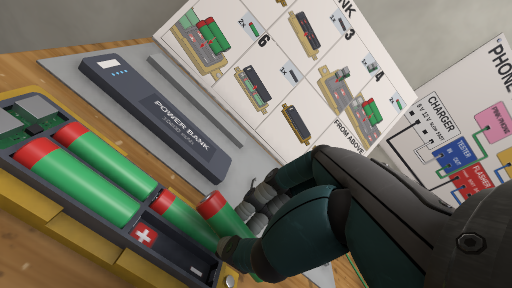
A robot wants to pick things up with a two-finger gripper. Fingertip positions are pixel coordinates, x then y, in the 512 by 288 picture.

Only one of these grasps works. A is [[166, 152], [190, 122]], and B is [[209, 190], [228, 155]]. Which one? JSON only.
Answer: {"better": "A", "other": "off_balance"}

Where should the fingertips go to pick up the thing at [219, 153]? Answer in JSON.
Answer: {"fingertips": [[124, 130], [173, 99]]}

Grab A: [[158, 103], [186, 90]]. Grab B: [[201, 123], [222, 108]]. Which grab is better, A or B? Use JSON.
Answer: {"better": "B", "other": "finger_hits_object"}

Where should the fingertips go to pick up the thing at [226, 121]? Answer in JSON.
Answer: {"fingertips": [[195, 115], [213, 101]]}

